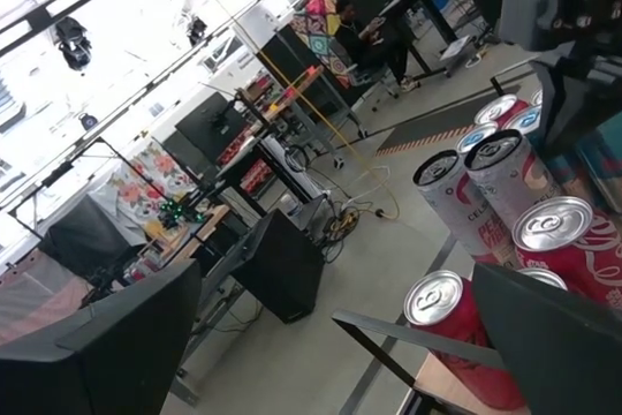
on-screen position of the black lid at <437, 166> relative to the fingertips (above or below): above
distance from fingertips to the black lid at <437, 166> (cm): 32
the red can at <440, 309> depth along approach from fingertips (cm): 15
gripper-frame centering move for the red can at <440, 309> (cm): right: 10, down: 11
